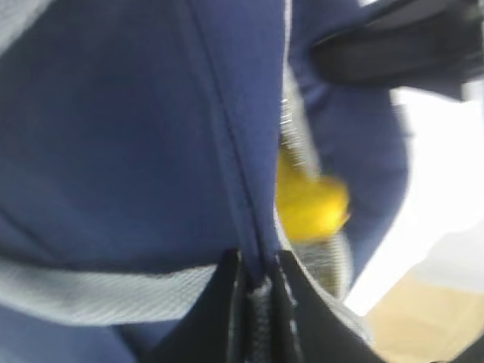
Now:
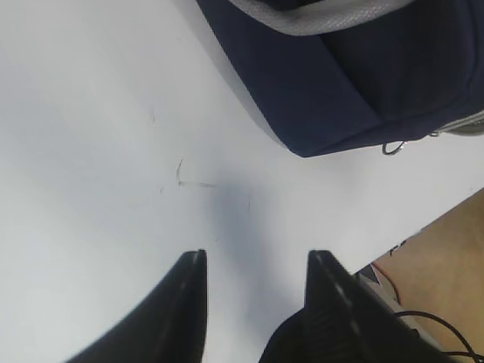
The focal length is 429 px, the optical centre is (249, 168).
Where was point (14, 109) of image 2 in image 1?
out of view
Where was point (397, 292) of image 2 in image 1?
hidden
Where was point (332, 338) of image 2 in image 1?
on the gripper
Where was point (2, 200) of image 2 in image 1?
out of view
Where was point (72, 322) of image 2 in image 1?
out of view
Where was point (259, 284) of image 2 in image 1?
out of view
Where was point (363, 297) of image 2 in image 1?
on the gripper
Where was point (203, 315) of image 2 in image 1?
on the gripper
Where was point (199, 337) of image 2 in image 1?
on the gripper
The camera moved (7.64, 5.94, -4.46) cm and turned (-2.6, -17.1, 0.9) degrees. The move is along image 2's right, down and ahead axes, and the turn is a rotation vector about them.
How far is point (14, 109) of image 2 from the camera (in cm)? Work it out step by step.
Match in image 1: out of view, so can't triangulate
Depth: about 32.8 cm
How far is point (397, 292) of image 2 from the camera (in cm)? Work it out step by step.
Match in image 1: hidden, so can't triangulate
Depth: about 130.6 cm
